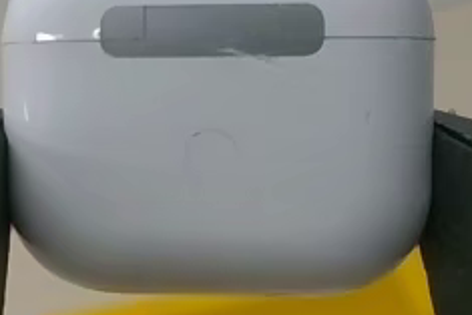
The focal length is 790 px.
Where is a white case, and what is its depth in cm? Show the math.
Position in the image: (219, 87)
Edges: (5, 108), (430, 108)
Span in pixels = 430 - 5 = 425 px
True span ~ 4.8 cm
Distance = focal length * true span / span in pixels = 790 * 4.8 / 425 = 8.9 cm
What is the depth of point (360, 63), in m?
0.09
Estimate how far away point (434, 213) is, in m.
0.09
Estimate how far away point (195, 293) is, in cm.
9.3
